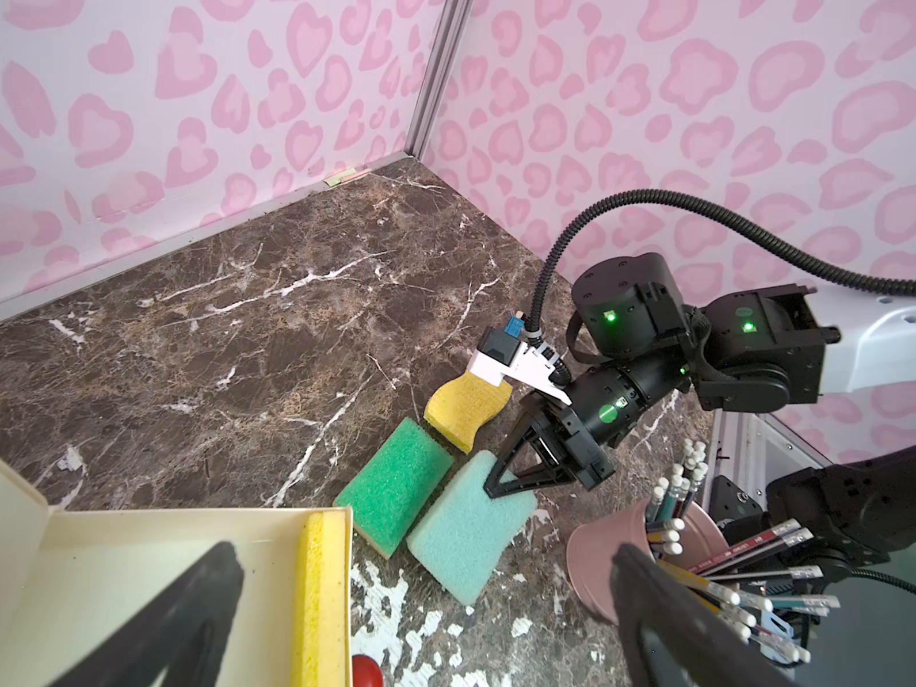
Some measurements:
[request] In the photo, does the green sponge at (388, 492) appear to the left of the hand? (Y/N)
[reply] Y.
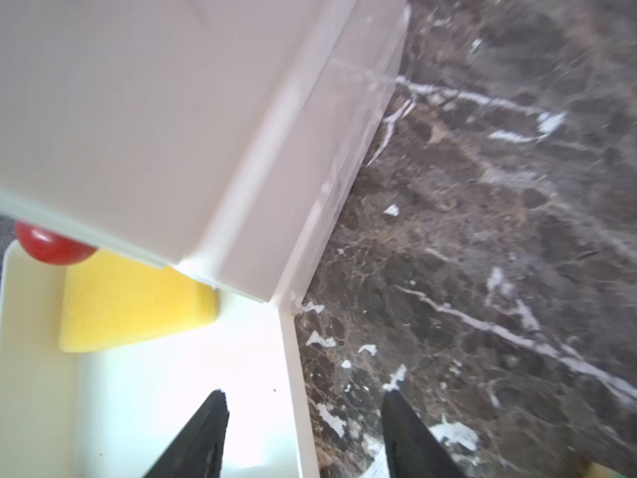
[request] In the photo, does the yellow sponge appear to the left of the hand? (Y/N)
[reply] Y.
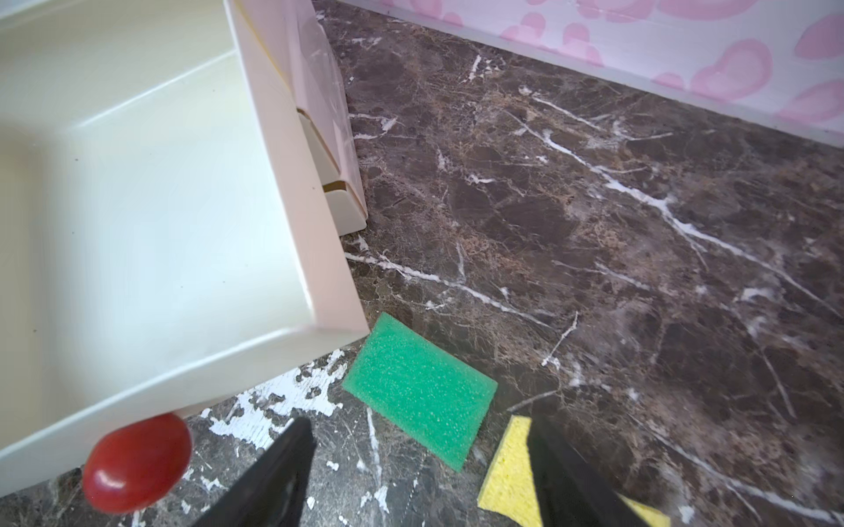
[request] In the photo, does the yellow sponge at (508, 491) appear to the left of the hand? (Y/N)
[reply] N.
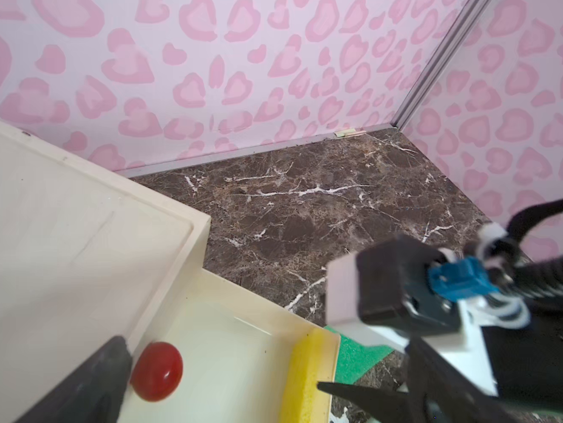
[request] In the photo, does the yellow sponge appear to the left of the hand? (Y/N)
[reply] N.
